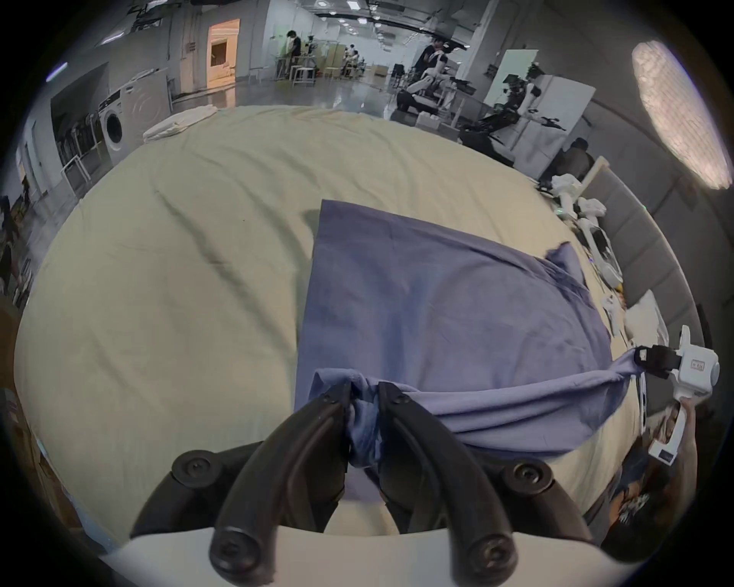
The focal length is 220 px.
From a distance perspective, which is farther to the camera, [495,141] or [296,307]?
[495,141]

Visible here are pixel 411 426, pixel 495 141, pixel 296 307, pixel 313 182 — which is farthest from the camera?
pixel 495 141

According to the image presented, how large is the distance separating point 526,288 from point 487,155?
95.38 inches

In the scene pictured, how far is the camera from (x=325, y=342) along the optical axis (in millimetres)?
181

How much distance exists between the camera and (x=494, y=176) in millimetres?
548

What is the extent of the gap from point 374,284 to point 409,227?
11.6cm

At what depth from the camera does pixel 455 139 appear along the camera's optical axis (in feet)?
7.731

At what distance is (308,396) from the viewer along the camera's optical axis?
15.4cm

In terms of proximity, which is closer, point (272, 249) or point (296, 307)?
point (296, 307)

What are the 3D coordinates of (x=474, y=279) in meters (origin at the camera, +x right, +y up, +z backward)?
(0.143, 0.019, -0.265)

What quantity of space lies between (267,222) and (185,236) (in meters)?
0.111

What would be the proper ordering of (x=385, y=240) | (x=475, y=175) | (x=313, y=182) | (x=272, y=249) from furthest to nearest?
(x=475, y=175)
(x=313, y=182)
(x=385, y=240)
(x=272, y=249)

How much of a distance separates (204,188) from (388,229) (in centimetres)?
29.6

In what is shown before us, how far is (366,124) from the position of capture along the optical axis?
0.526 m

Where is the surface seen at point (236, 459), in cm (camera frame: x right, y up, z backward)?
(-4.4, -5.6, -5.0)

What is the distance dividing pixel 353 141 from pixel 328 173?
0.183 m

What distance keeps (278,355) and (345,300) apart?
0.261 feet

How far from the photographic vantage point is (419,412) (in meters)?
0.077

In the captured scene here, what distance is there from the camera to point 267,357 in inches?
6.45

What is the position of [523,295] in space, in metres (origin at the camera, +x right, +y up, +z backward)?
(0.239, -0.001, -0.278)

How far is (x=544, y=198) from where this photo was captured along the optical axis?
0.645 metres

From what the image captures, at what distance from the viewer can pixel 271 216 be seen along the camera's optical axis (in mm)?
243

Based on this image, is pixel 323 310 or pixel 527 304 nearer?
pixel 323 310
